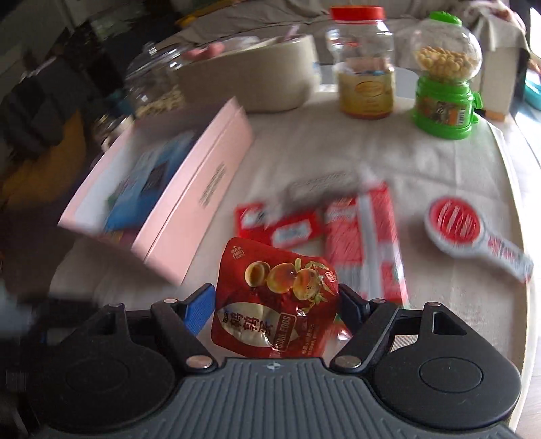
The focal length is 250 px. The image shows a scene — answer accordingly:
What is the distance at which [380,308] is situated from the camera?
0.278 feet

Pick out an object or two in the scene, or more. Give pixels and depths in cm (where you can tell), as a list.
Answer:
- glass jar (152, 81)
- red quail-egg pouch (274, 297): 11.6 cm
- pink box (189, 199): 22.0 cm
- green candy dispenser (445, 78): 19.9 cm
- red-lidded clear jar (367, 64)
- beige bowl (257, 74): 30.3 cm

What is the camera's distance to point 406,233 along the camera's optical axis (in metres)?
0.189

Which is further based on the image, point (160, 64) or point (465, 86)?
point (160, 64)

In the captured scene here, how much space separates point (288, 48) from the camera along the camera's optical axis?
270 mm

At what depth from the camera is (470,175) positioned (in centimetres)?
19.9

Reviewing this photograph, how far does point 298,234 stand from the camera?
8.45 inches

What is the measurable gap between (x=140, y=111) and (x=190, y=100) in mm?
386

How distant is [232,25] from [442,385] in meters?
2.369

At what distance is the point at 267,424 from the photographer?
38 millimetres

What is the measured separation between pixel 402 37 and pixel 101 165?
1380 mm

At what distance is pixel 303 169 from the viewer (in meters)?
0.262

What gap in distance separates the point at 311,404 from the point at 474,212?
213 millimetres

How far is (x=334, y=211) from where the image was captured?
0.215 metres

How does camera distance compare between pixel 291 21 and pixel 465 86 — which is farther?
pixel 291 21

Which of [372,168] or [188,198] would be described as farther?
[372,168]

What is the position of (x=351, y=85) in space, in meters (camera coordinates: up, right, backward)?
(0.181, 0.098, -0.270)

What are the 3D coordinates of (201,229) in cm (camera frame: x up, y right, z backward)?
(-0.1, -7.0, -23.9)
